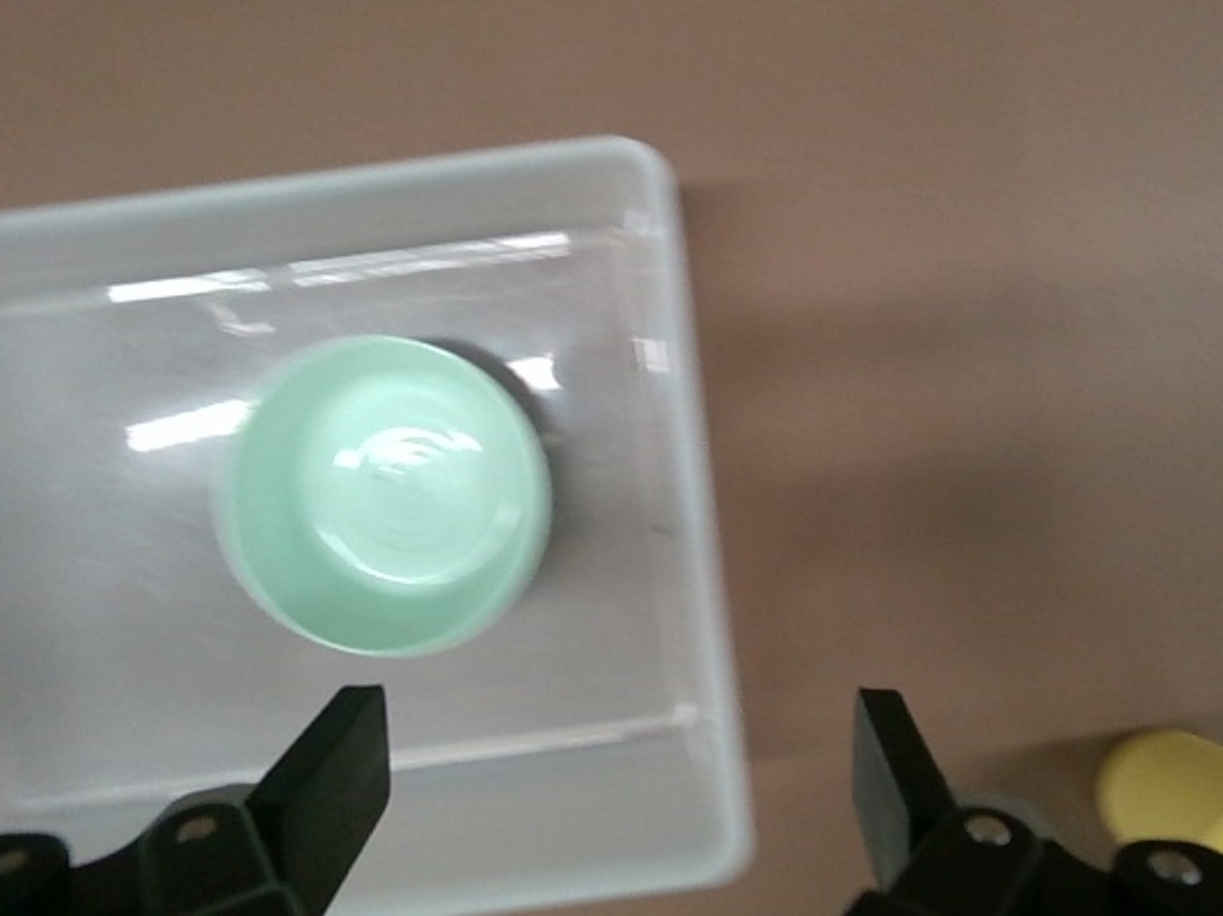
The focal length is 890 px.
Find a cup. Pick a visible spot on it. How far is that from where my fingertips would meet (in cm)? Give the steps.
Where the fingertips would meet: pixel (620, 750), depth ≈ 16.4 cm
Cup: pixel (385, 486), depth ≈ 37.3 cm
Ahead = object depth − fingertip depth = 37.3 − 16.4 = 20.9 cm
Right of the fingertips ≈ -11.2 cm
Down from the fingertips ≈ -3.2 cm
Distance = √(ahead² + right² + down²) = √(20.9² + (-11.2)² + (-3.2)²) = 23.9 cm
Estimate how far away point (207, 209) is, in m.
0.28
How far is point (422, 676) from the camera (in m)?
0.38
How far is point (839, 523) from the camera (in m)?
0.38
